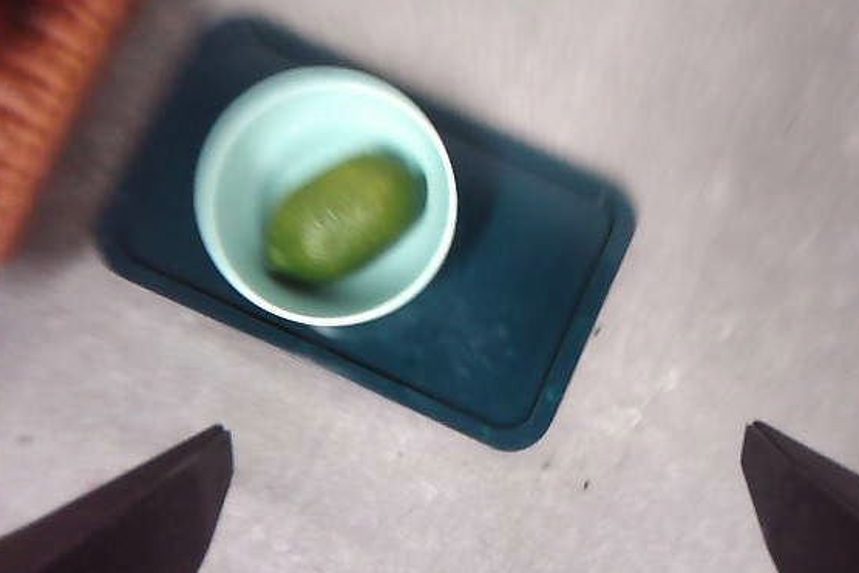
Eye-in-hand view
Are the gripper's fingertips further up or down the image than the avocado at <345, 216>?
down
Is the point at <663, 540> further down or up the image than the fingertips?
down
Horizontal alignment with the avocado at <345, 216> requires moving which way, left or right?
left
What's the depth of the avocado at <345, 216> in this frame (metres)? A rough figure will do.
approx. 0.33 meters
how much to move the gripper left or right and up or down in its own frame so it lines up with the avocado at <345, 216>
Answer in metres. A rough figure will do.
left: 0.07 meters, down: 0.02 meters
